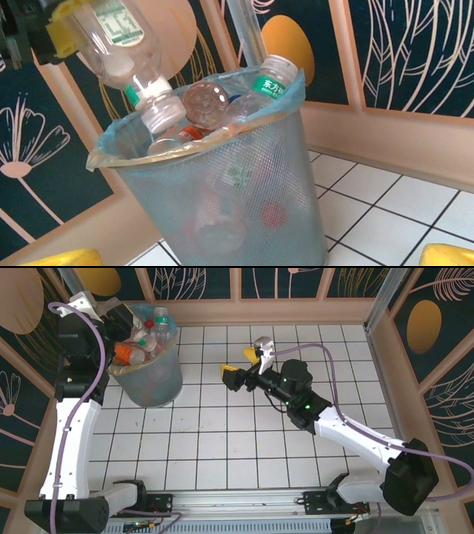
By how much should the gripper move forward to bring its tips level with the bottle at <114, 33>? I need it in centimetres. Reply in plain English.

Looking down the gripper's axis, the fingertips are behind the bottle at <114, 33> by 22.3 centimeters.

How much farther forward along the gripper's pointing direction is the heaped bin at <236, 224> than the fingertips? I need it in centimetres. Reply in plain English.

Only counting the approach direction, the heaped bin at <236, 224> is forward of the fingertip plane by 20.4 centimeters.

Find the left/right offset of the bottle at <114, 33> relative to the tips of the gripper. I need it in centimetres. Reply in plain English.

The lateral offset of the bottle at <114, 33> from the gripper fingertips is 12.2 centimeters to the left.

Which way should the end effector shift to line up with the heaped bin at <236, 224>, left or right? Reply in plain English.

For alignment with the heaped bin at <236, 224>, the direction of travel is left.

